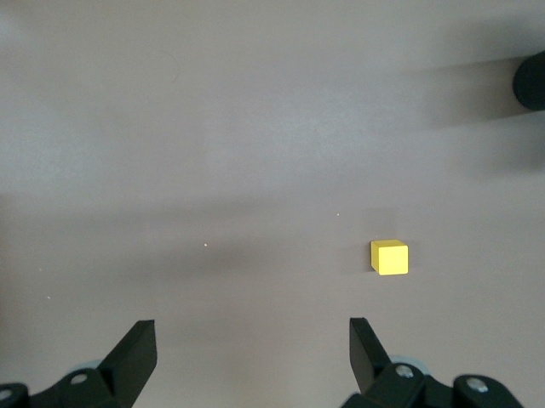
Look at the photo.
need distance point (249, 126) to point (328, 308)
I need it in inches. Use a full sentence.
A straight line from point (249, 126) to point (328, 308) would be 14.4 in long.

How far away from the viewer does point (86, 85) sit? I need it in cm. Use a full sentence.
Measured from the camera, point (86, 85) is 56.4 cm away.

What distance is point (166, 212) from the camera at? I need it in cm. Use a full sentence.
Relative to the camera, point (166, 212) sits at a depth of 59.6 cm.

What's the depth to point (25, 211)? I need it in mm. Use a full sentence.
The depth of point (25, 211) is 594 mm.

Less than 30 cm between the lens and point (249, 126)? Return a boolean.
False

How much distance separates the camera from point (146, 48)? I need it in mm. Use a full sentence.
From the lens, point (146, 48) is about 556 mm away.

